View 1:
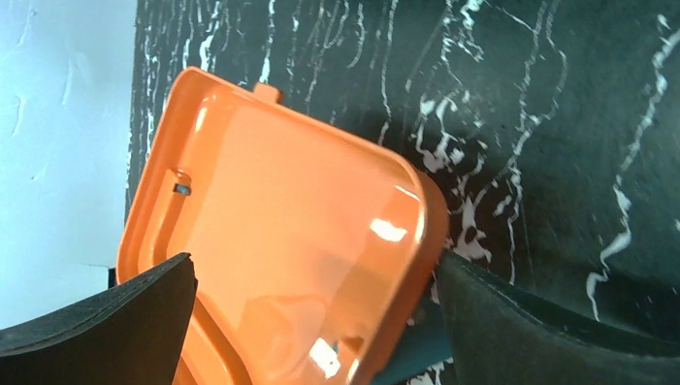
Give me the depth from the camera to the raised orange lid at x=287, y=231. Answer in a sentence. From the viewpoint of this photo, the raised orange lid at x=287, y=231 is 20.8 centimetres away.
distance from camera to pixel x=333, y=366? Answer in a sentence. The estimated depth of pixel x=333, y=366 from the camera is 17.4 centimetres.
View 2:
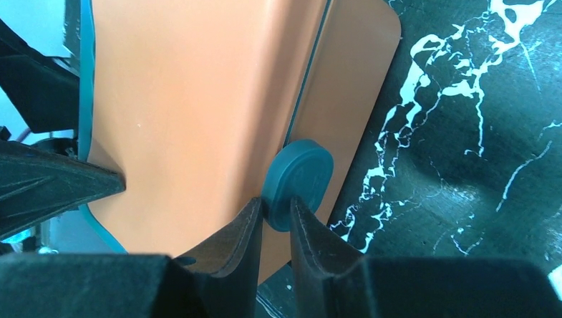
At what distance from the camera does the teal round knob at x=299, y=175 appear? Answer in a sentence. Along the camera's viewing axis, the teal round knob at x=299, y=175 is 14.4 centimetres out.
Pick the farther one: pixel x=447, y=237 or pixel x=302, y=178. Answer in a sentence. Of the two, pixel x=447, y=237 and pixel x=302, y=178, the farther is pixel x=447, y=237.
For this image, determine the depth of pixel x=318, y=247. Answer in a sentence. Pixel x=318, y=247 appears at a camera distance of 8.4 centimetres.
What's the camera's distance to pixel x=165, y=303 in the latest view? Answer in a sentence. Pixel x=165, y=303 in the latest view lies at roughly 3.3 centimetres from the camera.
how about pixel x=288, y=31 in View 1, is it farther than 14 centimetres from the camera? yes
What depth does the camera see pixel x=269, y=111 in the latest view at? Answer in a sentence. In camera coordinates, pixel x=269, y=111 in the latest view has a depth of 13.1 centimetres.
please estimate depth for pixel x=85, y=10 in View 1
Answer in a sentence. Relative to the camera, pixel x=85, y=10 in View 1 sits at a depth of 59.1 centimetres.
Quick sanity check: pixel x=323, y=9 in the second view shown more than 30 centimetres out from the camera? no
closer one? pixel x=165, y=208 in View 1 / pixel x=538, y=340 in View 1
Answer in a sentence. Between pixel x=165, y=208 in View 1 and pixel x=538, y=340 in View 1, the one more in the foreground is pixel x=538, y=340 in View 1.
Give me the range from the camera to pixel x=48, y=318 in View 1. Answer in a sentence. The z-distance from the camera to pixel x=48, y=318 in View 1 is 8.3 centimetres.
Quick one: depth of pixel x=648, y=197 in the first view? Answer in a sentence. In camera coordinates, pixel x=648, y=197 in the first view has a depth of 16.3 centimetres.
